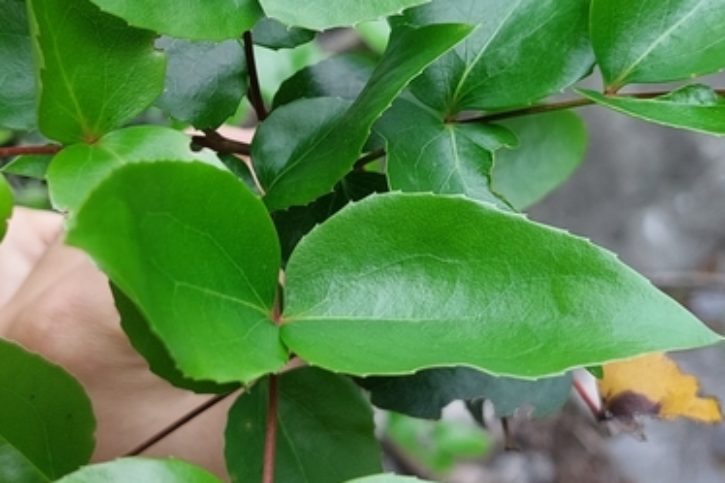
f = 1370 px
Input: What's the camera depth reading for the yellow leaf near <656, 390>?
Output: 12.6 inches
